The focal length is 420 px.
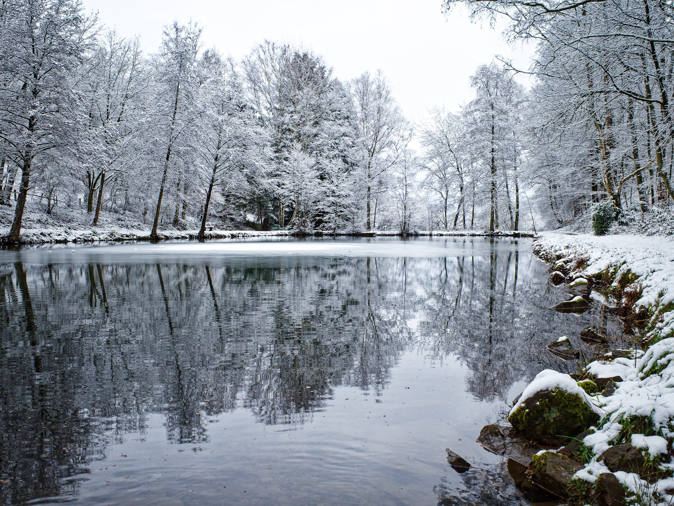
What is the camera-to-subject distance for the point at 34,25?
17666mm

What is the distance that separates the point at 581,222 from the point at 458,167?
14.5 meters

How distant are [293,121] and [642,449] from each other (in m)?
35.2

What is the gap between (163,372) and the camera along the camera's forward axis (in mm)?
3503

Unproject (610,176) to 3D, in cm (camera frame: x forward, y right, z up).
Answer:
(2086, 1355, 377)

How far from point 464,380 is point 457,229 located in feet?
137

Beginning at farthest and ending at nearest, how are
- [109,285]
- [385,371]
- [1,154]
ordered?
[1,154] > [109,285] > [385,371]

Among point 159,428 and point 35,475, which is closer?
point 35,475

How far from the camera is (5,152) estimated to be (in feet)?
57.0

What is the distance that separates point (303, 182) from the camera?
32696mm

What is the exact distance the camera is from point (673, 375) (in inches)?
98.9

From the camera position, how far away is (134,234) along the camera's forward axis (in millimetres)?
25009

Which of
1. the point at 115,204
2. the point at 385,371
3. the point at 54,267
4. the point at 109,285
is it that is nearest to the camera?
the point at 385,371

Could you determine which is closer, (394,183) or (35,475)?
(35,475)

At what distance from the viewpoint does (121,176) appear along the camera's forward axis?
29.2m

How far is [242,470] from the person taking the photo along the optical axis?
2203mm

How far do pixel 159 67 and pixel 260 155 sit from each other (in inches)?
359

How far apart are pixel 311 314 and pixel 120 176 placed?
2815 centimetres

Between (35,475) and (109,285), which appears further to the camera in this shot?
(109,285)

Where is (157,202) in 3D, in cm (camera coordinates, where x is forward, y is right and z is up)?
(2835, -1204, 341)

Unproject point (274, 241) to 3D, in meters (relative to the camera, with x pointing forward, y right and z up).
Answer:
(25.72, -3.83, 0.70)

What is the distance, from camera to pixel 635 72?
11737 mm

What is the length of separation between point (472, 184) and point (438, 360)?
3341 cm
